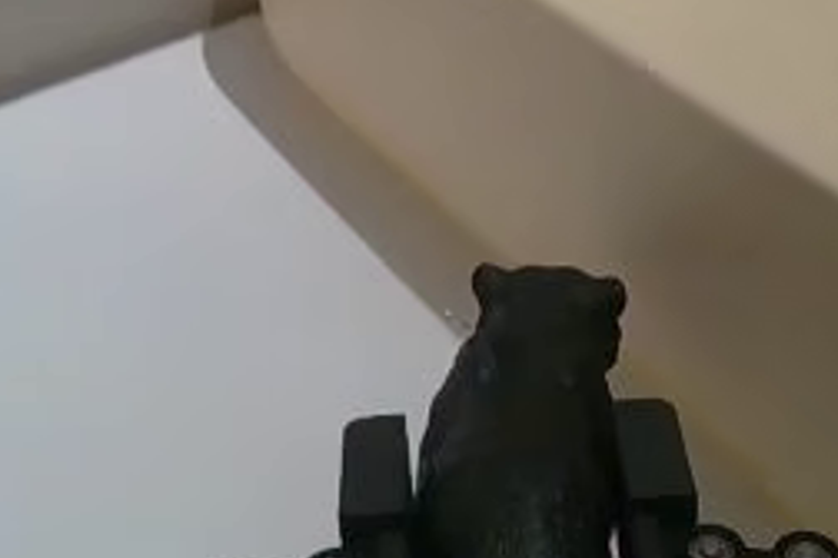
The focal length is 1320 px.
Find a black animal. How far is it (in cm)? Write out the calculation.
Pixel: (517, 473)
Edge pixels: (417, 499), (616, 499)
Size in pixels = 616 - 417 = 199 px
Real size: about 2.4 cm
Distance = focal length * real size / size in pixels = 1320 * 2.4 / 199 = 15.9 cm
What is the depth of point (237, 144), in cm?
29.4
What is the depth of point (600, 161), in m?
0.199
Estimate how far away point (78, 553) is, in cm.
21.1
